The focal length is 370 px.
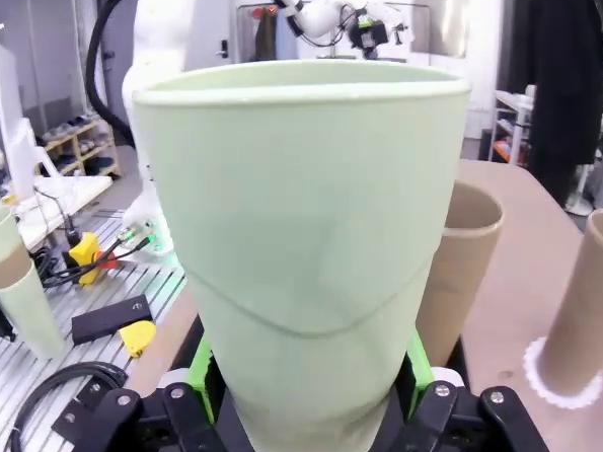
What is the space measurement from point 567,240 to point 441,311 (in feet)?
1.310

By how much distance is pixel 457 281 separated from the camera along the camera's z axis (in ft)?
0.741

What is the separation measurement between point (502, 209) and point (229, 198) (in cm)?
22.6

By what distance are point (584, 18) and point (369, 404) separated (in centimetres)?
212.9

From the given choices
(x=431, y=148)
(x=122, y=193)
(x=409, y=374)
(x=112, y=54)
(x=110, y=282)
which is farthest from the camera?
(x=112, y=54)

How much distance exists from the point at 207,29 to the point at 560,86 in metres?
3.284

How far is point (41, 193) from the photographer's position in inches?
31.37

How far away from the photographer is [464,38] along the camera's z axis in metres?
3.210

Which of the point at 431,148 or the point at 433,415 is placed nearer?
the point at 431,148

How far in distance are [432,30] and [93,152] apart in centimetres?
337.4

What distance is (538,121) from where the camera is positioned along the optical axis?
177.0cm

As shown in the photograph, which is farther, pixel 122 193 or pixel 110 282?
pixel 122 193

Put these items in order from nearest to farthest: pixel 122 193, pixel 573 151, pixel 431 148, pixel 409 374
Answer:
pixel 431 148, pixel 409 374, pixel 573 151, pixel 122 193

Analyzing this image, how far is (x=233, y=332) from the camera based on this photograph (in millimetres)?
88

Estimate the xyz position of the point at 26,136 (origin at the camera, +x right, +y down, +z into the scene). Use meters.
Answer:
(-0.714, -0.239, 0.757)

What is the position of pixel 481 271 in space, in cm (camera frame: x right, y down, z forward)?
(12.2, 3.0, 23.0)

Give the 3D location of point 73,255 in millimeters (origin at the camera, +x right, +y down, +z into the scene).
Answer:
(-443, 55, 624)

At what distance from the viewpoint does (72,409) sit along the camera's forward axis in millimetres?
395

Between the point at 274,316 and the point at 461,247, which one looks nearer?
the point at 274,316

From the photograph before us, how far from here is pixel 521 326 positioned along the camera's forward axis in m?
0.341

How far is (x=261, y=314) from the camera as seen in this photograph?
0.080 metres

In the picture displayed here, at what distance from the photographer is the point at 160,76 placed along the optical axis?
1.772ft

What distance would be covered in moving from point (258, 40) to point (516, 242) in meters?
3.378
